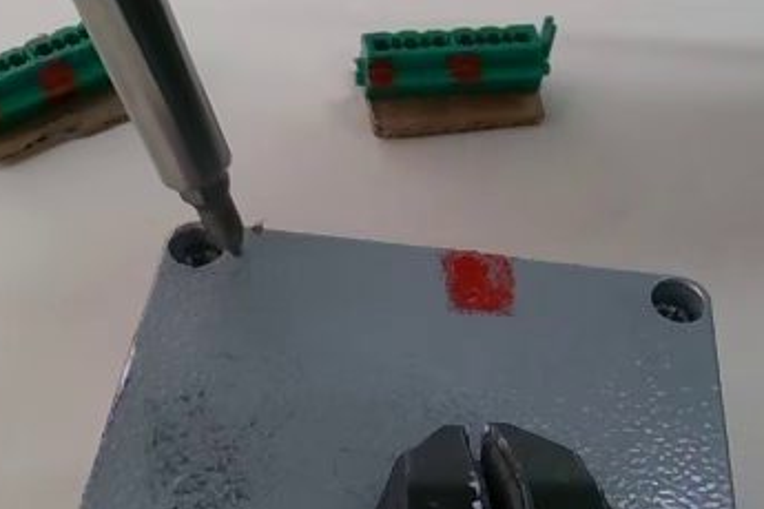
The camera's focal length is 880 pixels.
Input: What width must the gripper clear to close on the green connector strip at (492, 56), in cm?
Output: 1.4 cm
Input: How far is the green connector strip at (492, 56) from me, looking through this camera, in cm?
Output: 19.3 cm
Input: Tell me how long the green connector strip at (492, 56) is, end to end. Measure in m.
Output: 0.043 m
